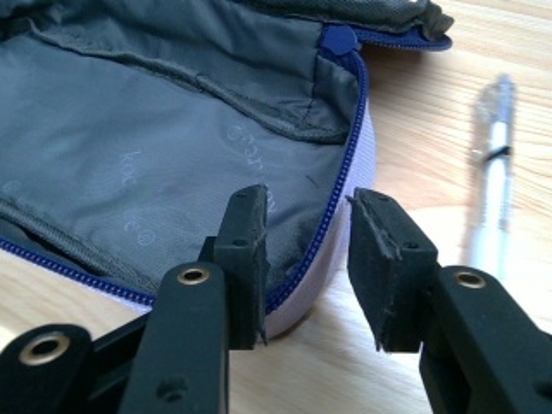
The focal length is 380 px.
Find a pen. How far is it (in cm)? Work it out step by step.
Pixel: (494, 150)
Edges: (477, 175), (511, 177)
Span in the image = sqrt((511 - 477)**2 + (177 - 175)**2) = 34 px
Real span ~ 1.4 cm
Depth = focal length * real span / span in the image = 380 * 1.4 / 34 = 15.6 cm
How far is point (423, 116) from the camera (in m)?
0.169
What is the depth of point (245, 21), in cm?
15.3
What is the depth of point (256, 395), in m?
0.108
